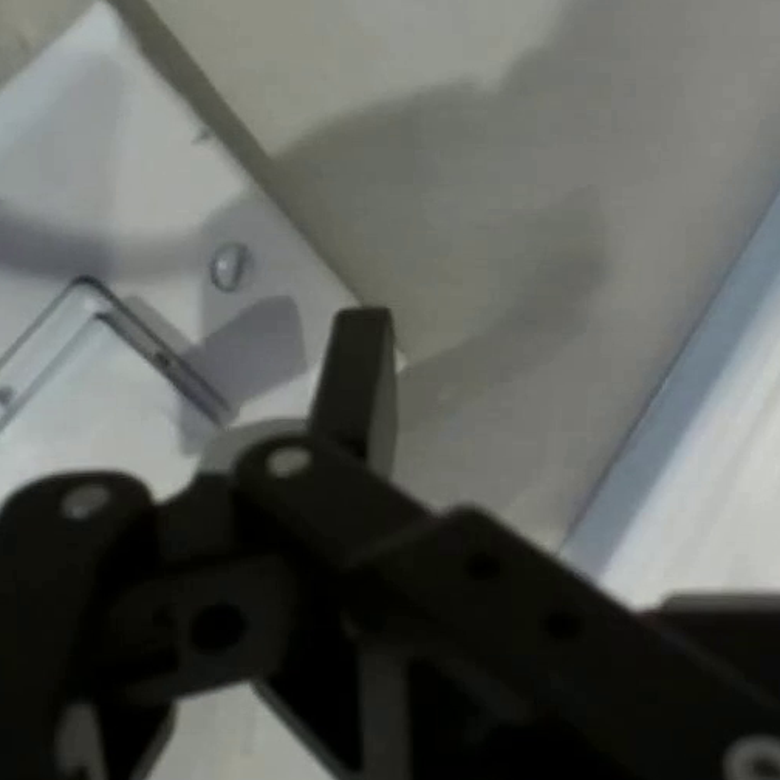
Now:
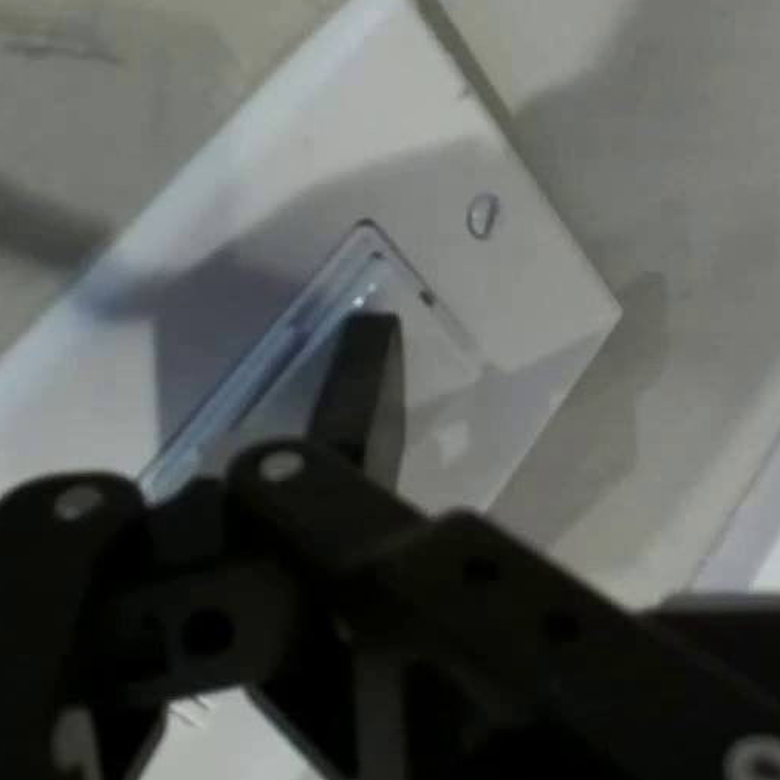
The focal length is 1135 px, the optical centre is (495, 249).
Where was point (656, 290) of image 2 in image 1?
[449, 328]
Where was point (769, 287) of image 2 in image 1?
[582, 324]
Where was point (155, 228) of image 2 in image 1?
out of view
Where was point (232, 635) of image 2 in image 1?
on the gripper
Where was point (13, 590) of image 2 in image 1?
on the gripper
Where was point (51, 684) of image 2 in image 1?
on the gripper
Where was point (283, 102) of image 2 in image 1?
out of view
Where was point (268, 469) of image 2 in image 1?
on the gripper
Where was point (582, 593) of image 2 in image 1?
on the gripper
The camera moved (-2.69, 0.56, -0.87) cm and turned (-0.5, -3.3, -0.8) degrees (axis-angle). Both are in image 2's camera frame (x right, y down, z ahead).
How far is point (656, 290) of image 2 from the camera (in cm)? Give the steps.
Match in image 1: (449, 328)
Lens distortion: small
Without the rotation = (449, 328) rotated by (0.5, 3.3, 0.8) degrees = (513, 318)
Parallax in x = 513 − 656 = -143 px
Pixels from centre = 513 − 495 = 18 px
Depth = (focal length × move right − pixels from centre × move ahead) ÷ parallax = (1135 × (-2.69) − 18 × (-0.87)) ÷ (-143) = (-3053.15 − (-15.66)) ÷ (-143) = -3037.49 ÷ (-143) = 21.2 cm
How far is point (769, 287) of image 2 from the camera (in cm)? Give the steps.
Match in image 1: (582, 324)
Lens distortion: small
Without the rotation = (582, 324) rotated by (0.5, 3.3, 0.8) degrees = (647, 316)
Parallax in x = 647 − 769 = -122 px
Pixels from centre = 647 − 495 = 152 px
Depth = (focal length × move right − pixels from centre × move ahead) ÷ parallax = (1135 × (-2.69) − 152 × (-0.87)) ÷ (-122) = (-3053.15 − (-132.24)) ÷ (-122) = -2920.91 ÷ (-122) = 23.9 cm
